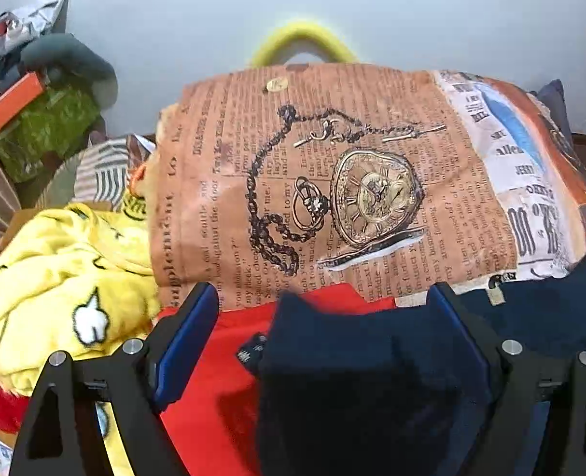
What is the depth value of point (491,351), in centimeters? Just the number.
6.6
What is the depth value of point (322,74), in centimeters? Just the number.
39.4
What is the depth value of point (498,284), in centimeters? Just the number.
24.6
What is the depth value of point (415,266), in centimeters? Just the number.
29.8
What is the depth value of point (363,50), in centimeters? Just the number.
95.6
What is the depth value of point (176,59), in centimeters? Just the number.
100.0
